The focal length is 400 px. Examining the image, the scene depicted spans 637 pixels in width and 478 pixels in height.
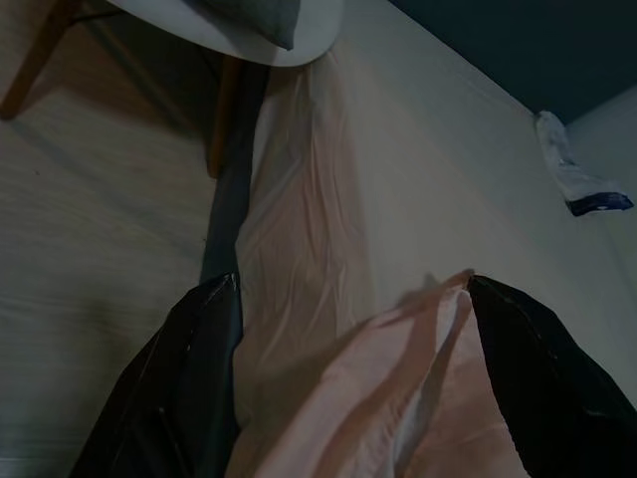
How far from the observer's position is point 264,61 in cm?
55.1

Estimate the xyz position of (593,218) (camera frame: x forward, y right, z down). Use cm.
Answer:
(102.9, 70.6, -4.7)

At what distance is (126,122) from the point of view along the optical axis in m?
0.850

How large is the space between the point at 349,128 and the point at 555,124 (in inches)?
32.83

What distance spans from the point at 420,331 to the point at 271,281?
0.203 meters

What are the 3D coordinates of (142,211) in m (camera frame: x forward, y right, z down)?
(0.794, -0.340, -0.049)

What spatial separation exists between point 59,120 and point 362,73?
1.964 ft

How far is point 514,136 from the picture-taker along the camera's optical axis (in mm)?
913

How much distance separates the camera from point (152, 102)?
2.935 feet

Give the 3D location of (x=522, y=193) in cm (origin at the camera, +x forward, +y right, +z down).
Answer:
(80.2, 40.7, -8.6)

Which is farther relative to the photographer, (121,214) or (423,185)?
(121,214)

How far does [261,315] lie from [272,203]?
161mm

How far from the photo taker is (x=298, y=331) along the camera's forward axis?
418 mm

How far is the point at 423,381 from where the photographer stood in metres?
0.318

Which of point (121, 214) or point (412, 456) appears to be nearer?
point (412, 456)

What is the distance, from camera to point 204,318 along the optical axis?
0.086 meters

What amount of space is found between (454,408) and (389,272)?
0.473ft

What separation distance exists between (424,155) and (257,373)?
0.382 m

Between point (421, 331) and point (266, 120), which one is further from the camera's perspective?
point (266, 120)

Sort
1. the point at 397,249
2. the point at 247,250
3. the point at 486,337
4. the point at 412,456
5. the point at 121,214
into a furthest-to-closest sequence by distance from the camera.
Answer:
1. the point at 121,214
2. the point at 247,250
3. the point at 397,249
4. the point at 412,456
5. the point at 486,337

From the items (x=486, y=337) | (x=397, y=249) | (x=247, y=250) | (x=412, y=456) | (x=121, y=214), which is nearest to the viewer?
(x=486, y=337)

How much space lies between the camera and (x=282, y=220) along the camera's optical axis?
53.2cm

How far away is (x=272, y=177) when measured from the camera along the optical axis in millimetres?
606
